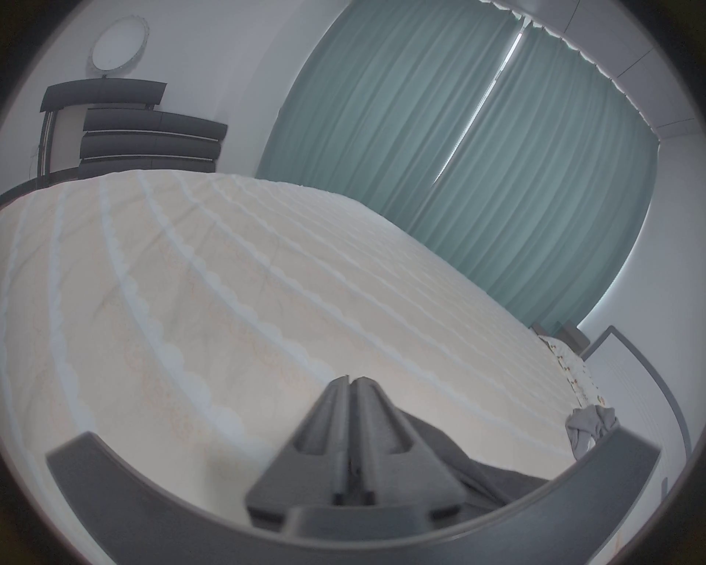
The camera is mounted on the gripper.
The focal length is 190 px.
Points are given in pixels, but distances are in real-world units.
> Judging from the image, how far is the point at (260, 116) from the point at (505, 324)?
2.416 m
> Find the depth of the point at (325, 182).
1.510 m
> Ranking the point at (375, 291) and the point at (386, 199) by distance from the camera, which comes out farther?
the point at (386, 199)
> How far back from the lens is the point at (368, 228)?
0.669 m
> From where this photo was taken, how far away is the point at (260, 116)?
1.352 m
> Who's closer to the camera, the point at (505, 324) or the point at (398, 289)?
the point at (398, 289)
